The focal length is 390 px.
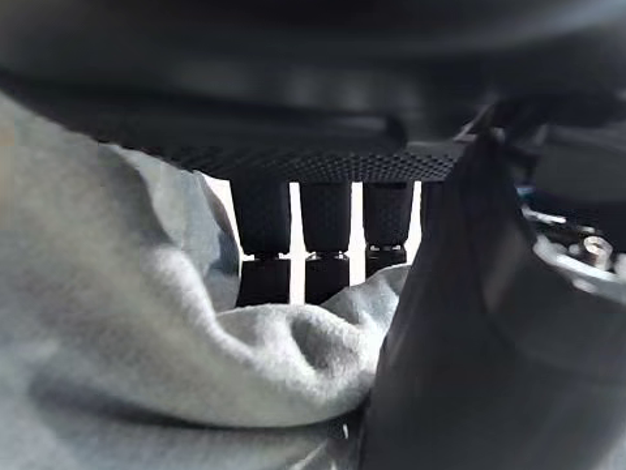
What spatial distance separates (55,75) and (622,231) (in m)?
0.099

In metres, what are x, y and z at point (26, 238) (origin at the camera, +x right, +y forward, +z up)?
(-0.067, 0.104, -0.001)

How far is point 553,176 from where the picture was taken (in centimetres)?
6.3

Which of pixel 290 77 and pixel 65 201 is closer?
pixel 290 77

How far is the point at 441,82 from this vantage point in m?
0.060

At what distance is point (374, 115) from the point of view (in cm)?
6.7

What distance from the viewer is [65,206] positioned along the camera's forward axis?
10.3 cm

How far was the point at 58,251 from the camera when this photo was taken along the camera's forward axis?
105 millimetres

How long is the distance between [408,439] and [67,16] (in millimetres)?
100

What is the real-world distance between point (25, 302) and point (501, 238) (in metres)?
0.111

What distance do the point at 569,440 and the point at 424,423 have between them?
0.094 ft

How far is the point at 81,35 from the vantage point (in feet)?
0.198

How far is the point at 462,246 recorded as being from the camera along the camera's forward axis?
6.9 centimetres

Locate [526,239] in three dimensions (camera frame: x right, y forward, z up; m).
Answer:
(0.035, 0.060, -0.001)

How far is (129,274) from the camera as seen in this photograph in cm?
10.5

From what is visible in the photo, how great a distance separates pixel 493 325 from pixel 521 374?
0.010 metres

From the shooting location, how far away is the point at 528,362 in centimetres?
6.7

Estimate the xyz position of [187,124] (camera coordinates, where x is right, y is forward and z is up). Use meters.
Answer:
(-0.023, 0.076, 0.020)

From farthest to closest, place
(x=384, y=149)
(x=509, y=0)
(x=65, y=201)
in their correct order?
(x=65, y=201), (x=384, y=149), (x=509, y=0)

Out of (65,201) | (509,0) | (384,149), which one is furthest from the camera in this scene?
(65,201)

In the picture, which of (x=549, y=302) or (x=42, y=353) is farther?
(x=42, y=353)

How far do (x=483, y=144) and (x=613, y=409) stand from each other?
0.054m

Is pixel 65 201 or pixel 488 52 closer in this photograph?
pixel 488 52
